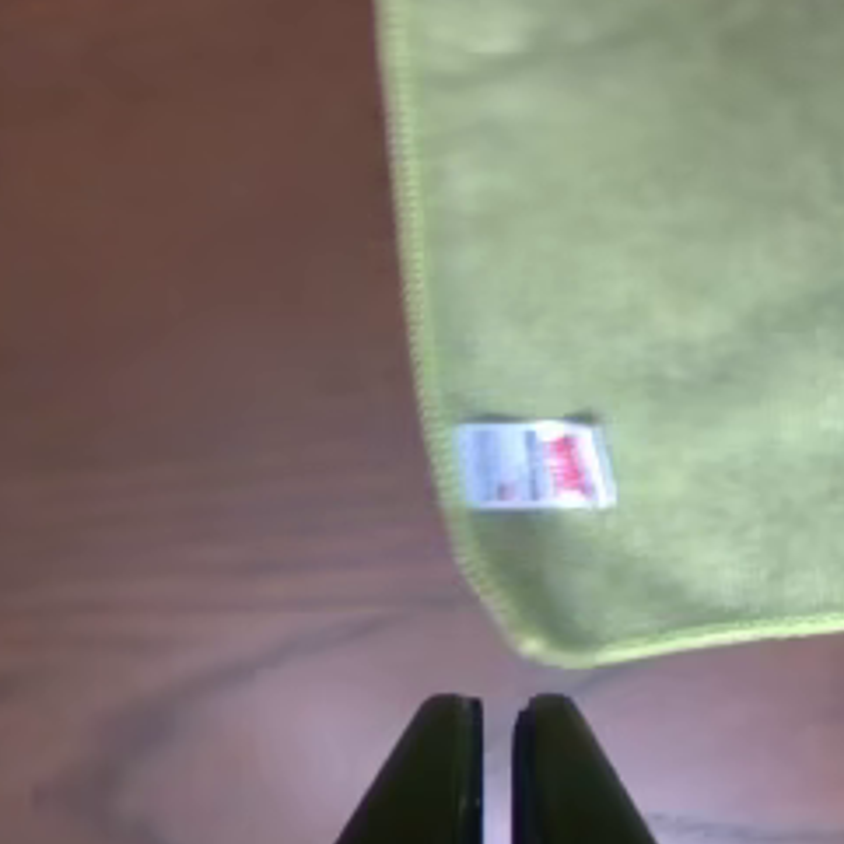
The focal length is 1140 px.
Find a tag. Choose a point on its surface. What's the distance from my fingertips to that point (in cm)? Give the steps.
Where the fingertips would meet: pixel (476, 752), depth ~ 9.5 cm
Tag: pixel (530, 464), depth ~ 28.0 cm
Forward = object depth - fingertip depth = 28.0 - 9.5 = 18.5 cm
Right of the fingertips ~ 1.1 cm
Down from the fingertips ~ -0.6 cm
Straight-line distance = sqrt(forward**2 + right**2 + down**2) = sqrt(18.5**2 + 1.1**2 + (-0.6)**2) = 18.5 cm
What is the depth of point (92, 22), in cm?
28.8
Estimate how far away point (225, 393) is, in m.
0.288
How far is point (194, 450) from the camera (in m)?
0.289
